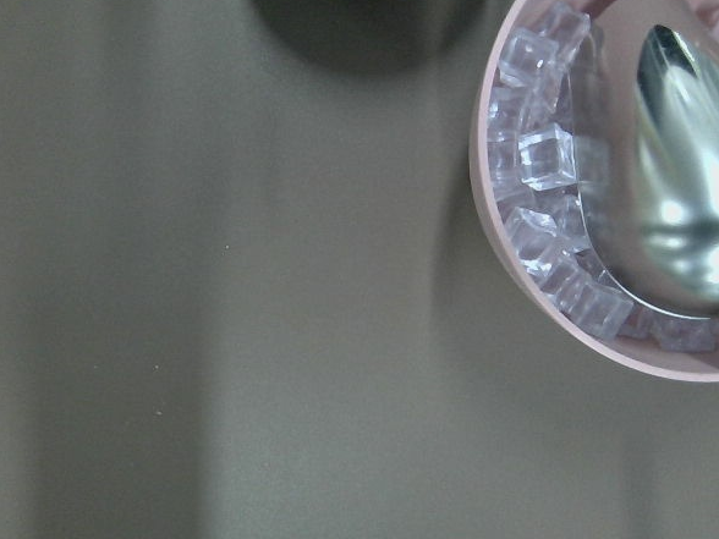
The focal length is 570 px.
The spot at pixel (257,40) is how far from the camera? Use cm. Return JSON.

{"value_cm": 31.2}

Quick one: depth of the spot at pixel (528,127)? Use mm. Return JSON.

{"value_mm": 268}

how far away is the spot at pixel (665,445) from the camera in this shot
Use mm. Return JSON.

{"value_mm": 337}

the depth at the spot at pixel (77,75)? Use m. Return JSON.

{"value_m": 0.302}

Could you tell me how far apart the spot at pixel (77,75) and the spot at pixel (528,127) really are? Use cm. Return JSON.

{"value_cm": 23.7}

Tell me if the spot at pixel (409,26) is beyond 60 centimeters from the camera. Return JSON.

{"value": false}

